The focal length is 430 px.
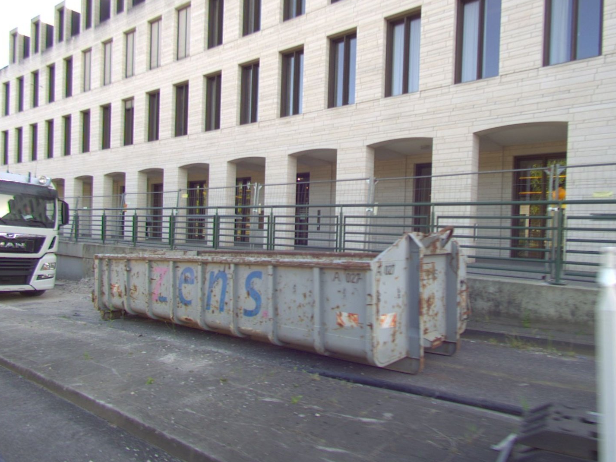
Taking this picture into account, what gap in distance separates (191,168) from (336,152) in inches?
340

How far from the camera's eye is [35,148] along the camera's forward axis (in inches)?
1262

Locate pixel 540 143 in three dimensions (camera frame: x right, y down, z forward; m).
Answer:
(7.45, -2.73, 13.55)

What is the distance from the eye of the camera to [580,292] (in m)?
5.92

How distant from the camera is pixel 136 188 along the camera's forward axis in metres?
23.5

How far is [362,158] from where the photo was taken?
47.6 ft

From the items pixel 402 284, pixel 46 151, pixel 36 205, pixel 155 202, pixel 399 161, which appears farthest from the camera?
pixel 46 151

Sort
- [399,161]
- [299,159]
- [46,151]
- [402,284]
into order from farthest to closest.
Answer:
[46,151], [299,159], [399,161], [402,284]

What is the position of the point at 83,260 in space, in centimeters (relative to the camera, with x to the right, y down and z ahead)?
(-798, 102, 1558)

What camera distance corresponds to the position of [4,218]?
451 inches

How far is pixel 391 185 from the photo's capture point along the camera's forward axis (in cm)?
1698

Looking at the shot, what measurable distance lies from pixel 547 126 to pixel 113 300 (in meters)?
11.6

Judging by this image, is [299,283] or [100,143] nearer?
[299,283]

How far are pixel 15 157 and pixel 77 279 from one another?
2320cm

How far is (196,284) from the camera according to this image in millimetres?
6264

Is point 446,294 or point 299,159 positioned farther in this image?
point 299,159

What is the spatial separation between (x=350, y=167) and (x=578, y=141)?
268 inches

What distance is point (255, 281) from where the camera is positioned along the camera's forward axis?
5482mm

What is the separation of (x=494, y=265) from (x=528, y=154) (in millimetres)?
8884

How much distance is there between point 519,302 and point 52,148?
104 feet

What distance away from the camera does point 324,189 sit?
19.1 metres

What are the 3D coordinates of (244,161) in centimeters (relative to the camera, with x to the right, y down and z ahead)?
(-277, -298, 1898)

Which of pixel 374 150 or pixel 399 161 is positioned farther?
pixel 399 161
